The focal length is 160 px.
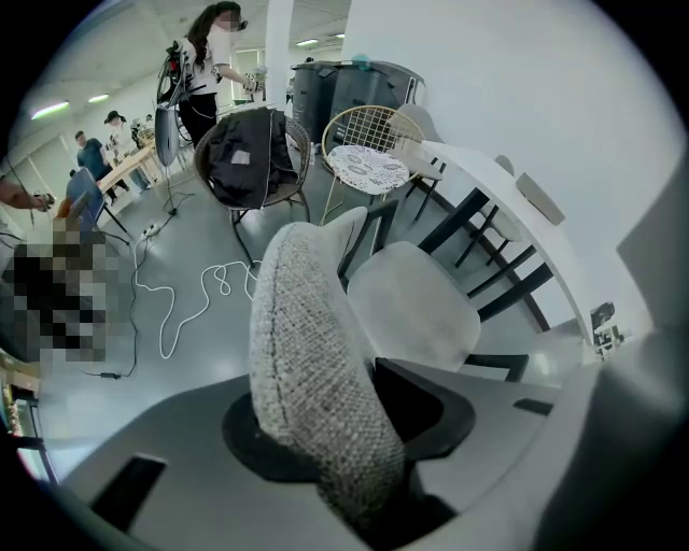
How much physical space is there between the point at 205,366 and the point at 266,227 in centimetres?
93.2

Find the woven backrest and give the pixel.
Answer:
(307, 333)

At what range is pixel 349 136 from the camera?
3.435 feet

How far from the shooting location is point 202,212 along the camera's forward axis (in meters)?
1.047

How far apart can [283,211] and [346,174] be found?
2.220 ft

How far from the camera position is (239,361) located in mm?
660

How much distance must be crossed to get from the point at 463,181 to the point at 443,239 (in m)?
1.269

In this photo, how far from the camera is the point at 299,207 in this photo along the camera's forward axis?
1194mm

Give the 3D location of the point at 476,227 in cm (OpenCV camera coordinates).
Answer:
(134.2, -51.6, 138.1)

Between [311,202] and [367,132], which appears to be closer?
[367,132]

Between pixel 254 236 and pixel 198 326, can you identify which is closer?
pixel 198 326

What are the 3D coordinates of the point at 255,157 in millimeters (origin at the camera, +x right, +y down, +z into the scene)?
(-441, -582, 623)

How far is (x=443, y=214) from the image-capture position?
4.935ft

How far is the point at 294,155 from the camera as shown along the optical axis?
169.4 centimetres

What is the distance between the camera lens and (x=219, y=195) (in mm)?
550

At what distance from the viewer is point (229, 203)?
1.877 feet

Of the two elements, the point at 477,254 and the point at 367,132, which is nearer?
the point at 367,132

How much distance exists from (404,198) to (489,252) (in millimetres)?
1051
